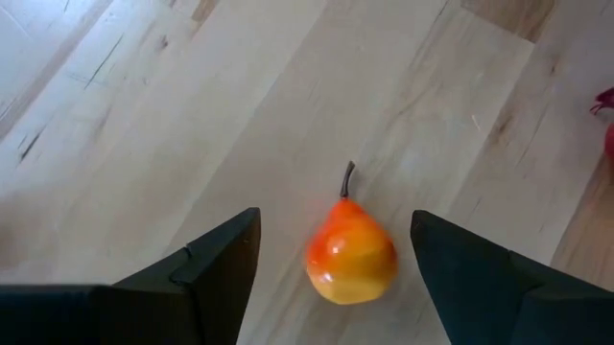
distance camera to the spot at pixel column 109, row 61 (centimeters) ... 13.6
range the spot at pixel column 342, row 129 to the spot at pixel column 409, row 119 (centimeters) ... 2.9
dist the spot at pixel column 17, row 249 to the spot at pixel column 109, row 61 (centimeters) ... 8.6
